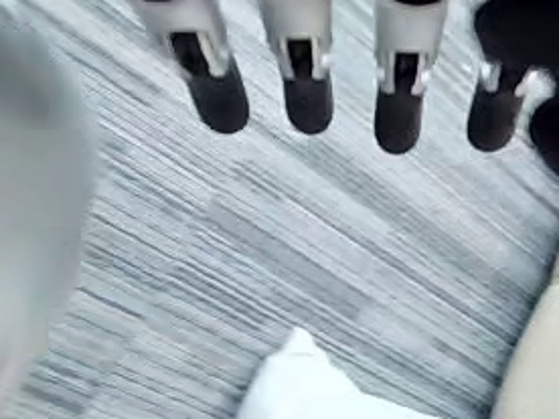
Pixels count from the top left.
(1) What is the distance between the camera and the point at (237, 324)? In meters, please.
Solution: 0.563 m, roughly.
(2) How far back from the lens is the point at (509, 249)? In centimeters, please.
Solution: It's roughly 68.8 cm from the lens.
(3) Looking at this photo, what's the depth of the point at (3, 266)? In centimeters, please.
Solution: Close to 17.1 cm.
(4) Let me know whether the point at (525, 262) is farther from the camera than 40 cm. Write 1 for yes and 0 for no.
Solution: 1
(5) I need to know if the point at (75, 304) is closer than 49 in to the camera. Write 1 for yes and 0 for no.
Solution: 1
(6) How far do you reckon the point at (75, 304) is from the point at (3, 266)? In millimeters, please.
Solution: Straight line: 367 mm.
